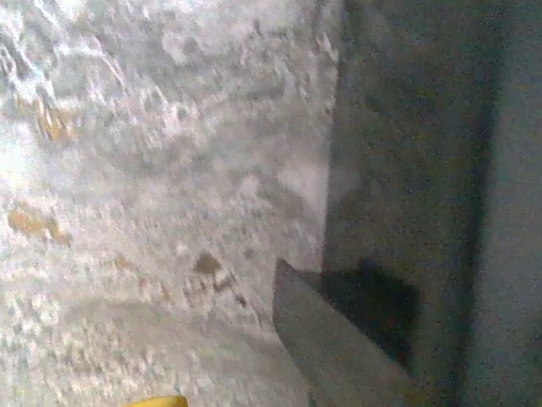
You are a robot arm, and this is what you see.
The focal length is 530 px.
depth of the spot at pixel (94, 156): 0.108 m
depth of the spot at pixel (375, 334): 0.063 m
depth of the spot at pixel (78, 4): 0.107 m
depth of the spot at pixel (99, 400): 0.110 m
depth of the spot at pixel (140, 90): 0.109 m
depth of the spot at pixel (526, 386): 0.041 m
